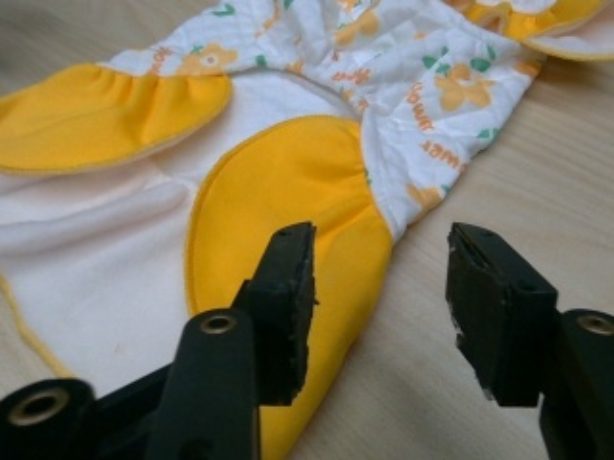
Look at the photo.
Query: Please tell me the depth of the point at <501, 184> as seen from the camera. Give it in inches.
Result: 6.9 inches
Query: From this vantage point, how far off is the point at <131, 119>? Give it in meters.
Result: 0.212 meters
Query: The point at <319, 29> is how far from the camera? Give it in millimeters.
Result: 229 millimeters
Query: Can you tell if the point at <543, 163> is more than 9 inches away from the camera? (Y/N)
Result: N
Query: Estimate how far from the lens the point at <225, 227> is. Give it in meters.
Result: 0.167 meters
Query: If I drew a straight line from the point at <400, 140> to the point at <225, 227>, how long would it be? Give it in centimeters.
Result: 8.8 centimeters
